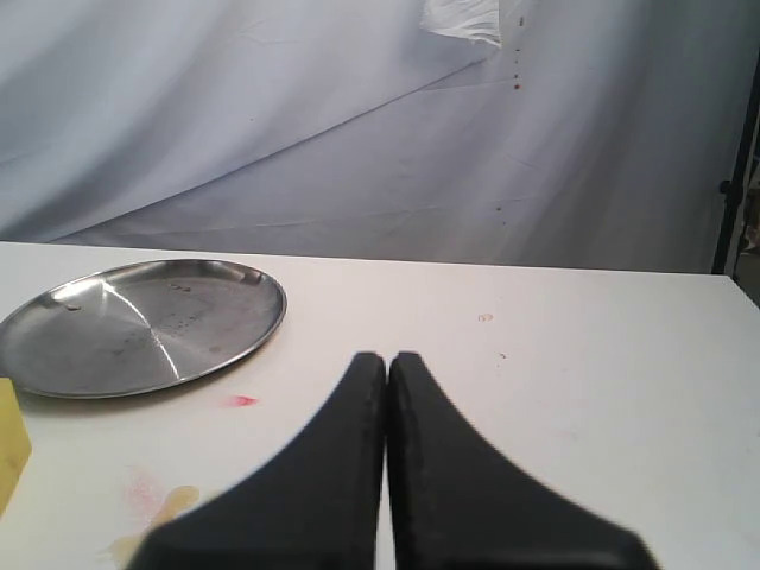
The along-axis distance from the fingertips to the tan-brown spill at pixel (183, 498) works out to 20.4 centimeters.
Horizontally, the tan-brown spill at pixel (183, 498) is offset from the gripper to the left.
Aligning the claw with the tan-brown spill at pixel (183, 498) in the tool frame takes 12.5 centimeters left and 20.2 centimeters down.
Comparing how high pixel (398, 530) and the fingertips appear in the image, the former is lower.
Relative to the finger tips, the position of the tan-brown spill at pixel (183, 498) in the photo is lower.
